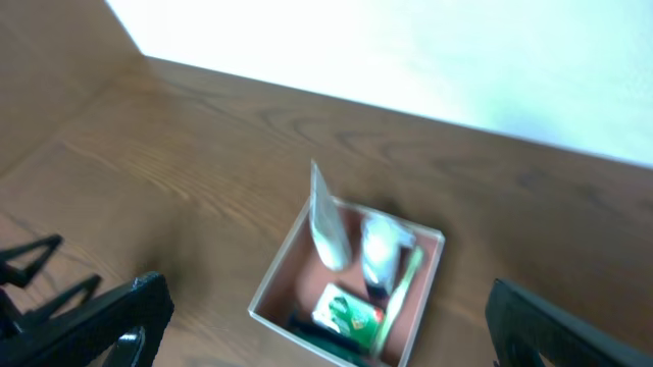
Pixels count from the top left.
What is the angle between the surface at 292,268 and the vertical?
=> 1 degree
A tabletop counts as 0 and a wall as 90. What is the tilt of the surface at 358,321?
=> 2 degrees
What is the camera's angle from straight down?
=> 35 degrees
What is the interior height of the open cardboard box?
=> 9.0cm
